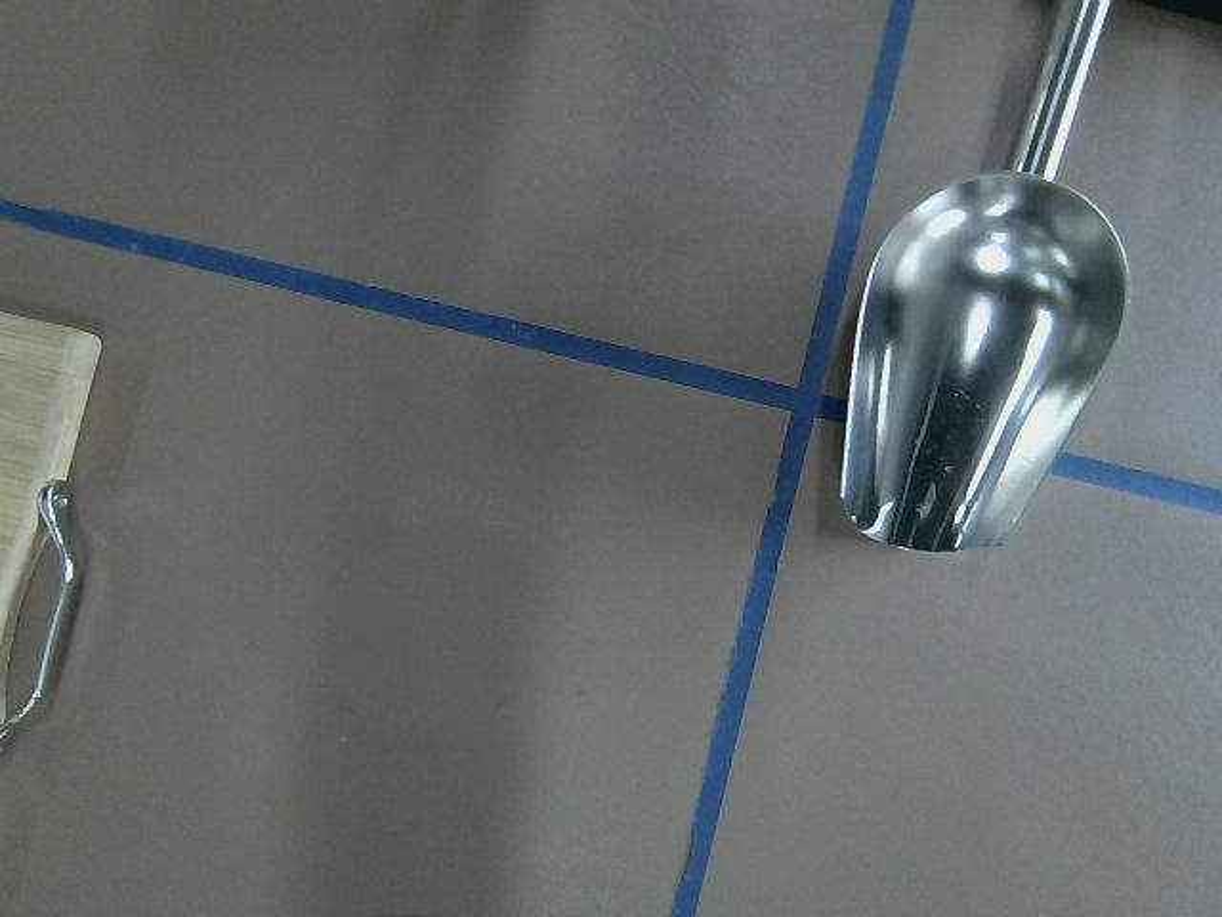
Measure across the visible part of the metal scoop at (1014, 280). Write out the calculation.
Physical size ~ 9.3 cm
Endpoints: (894, 226), (1120, 329)
Size in pixels = sqrt((1120 - 894)**2 + (329 - 226)**2) = 248 px
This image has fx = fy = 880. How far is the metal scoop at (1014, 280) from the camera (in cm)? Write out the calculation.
Depth = focal length * physical size / size in pixels = 880 * 9.3 / 248 = 33.0 cm
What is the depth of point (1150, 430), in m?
0.37
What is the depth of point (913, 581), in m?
0.36
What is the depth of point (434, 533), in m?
0.36
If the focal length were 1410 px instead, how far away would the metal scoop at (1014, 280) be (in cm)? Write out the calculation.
Depth = focal length * physical size / size in pixels = 1410 * 9.3 / 248 = 52.9 cm
